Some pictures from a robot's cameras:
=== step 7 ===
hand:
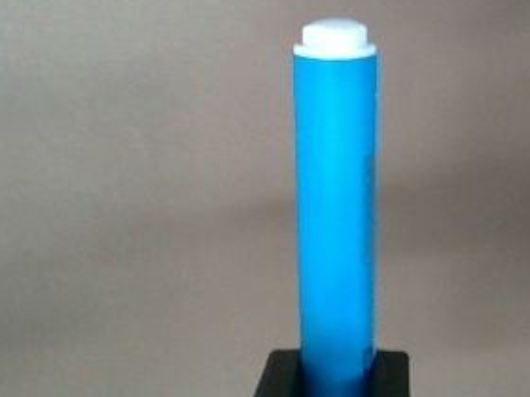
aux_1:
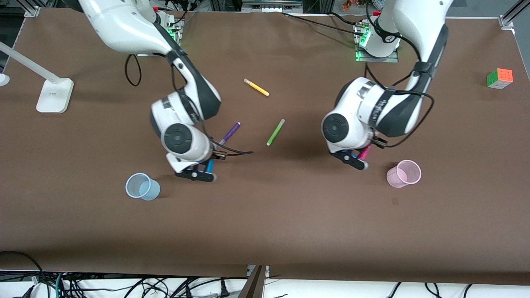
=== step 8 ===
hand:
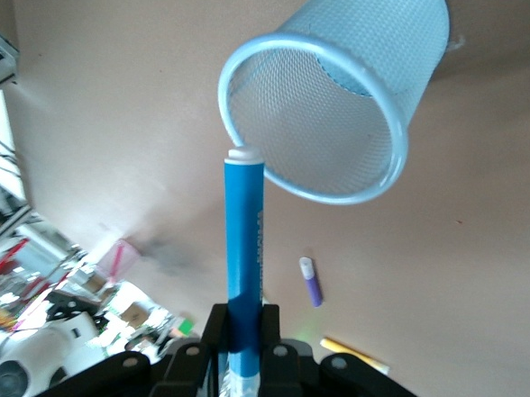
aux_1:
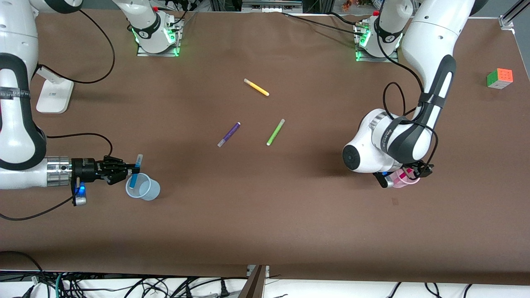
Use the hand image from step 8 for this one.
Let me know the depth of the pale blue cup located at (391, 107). 4.7 inches.
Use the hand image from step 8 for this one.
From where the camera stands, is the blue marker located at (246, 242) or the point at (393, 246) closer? The blue marker located at (246, 242).
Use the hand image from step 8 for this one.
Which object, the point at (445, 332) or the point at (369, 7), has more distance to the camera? The point at (445, 332).
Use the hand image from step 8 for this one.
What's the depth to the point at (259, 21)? 9.4 inches.
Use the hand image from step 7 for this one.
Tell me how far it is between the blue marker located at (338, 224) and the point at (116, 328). 7.4 inches.
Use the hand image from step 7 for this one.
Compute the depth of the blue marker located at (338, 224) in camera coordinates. 5.3 inches.
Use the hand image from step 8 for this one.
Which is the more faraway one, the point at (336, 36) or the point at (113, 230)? The point at (113, 230).
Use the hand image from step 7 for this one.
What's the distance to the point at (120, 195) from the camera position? 11.1 inches.
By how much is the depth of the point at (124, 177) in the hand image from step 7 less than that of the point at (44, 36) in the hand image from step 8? 4.7 inches.
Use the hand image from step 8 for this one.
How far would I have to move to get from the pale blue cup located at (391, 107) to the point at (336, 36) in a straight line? 1.2 inches.
